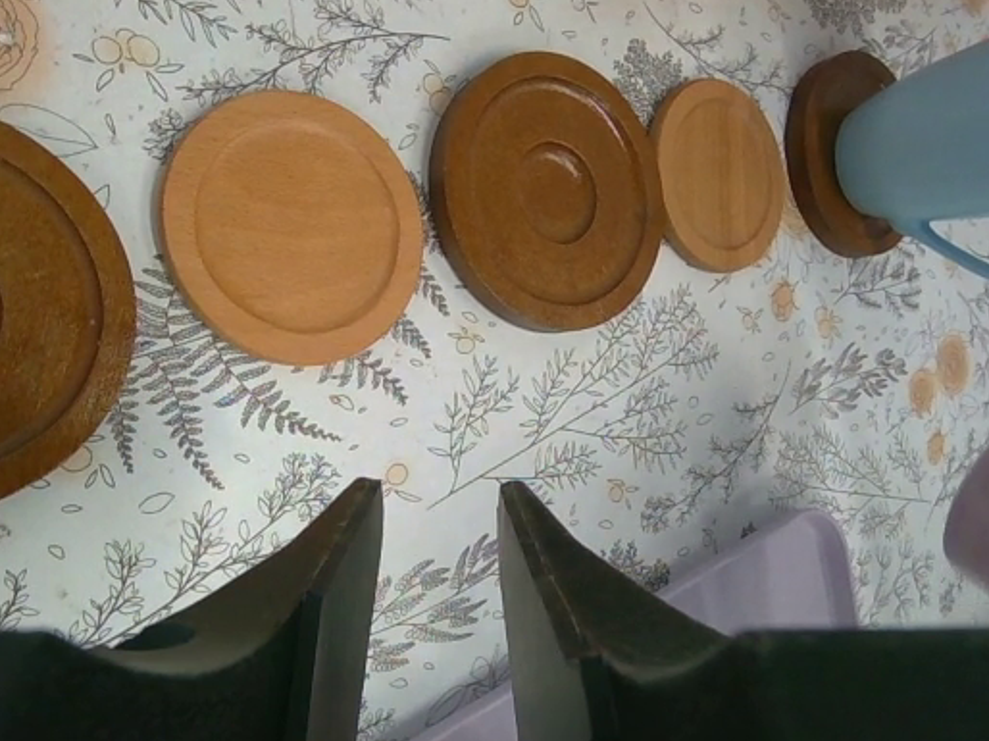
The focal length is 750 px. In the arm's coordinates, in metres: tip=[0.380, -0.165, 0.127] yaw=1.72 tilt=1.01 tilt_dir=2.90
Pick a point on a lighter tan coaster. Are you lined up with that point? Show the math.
Lighter tan coaster: pixel (291, 226)
Spot straight below the gripper: (259, 463)
Error right in the image ~ 0.008 m
Error up in the image ~ 0.078 m
Image right, in the arm's axes = (cos(yaw), sin(yaw)) = (cos(1.72), sin(1.72)) = (-0.149, 0.989)
Image up, in the arm's axes = (-sin(yaw), cos(yaw)) = (-0.989, -0.149)
Move = error right * image right + error up * image up = 0.008 * (-0.149, 0.989) + 0.078 * (-0.989, -0.149) = (-0.078, -0.004) m
Goal = tip + move = (0.380, -0.165) + (-0.078, -0.004) = (0.302, -0.169) m
Distance to move = sqrt((-0.078)**2 + (-0.004)**2) = 0.078 m
Lined up (within 0.02 m)? 0.078 >= 0.02, so no
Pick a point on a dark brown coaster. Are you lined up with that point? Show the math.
Dark brown coaster: pixel (543, 187)
Spot straight below the gripper: (259, 463)
Error right in the image ~ 0.109 m
Error up in the image ~ 0.106 m
Image right, in the arm's axes = (cos(yaw), sin(yaw)) = (cos(1.72), sin(1.72)) = (-0.149, 0.989)
Image up, in the arm's axes = (-sin(yaw), cos(yaw)) = (-0.989, -0.149)
Move = error right * image right + error up * image up = 0.109 * (-0.149, 0.989) + 0.106 * (-0.989, -0.149) = (-0.121, 0.092) m
Goal = tip + move = (0.380, -0.165) + (-0.121, 0.092) = (0.259, -0.073) m
Distance to move = sqrt((-0.121)**2 + 0.092**2) = 0.152 m
Lined up (within 0.02 m)? 0.152 >= 0.02, so no
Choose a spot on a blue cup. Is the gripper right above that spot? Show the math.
Blue cup: pixel (961, 129)
Spot straight below the gripper: (259, 463)
Error right in the image ~ 0.289 m
Error up in the image ~ 0.144 m
Image right, in the arm's axes = (cos(yaw), sin(yaw)) = (cos(1.72), sin(1.72)) = (-0.149, 0.989)
Image up, in the arm's axes = (-sin(yaw), cos(yaw)) = (-0.989, -0.149)
Move = error right * image right + error up * image up = 0.289 * (-0.149, 0.989) + 0.144 * (-0.989, -0.149) = (-0.185, 0.264) m
Goal = tip + move = (0.380, -0.165) + (-0.185, 0.264) = (0.195, 0.099) m
Distance to move = sqrt((-0.185)**2 + 0.264**2) = 0.322 m
Lined up (within 0.02 m)? 0.322 >= 0.02, so no
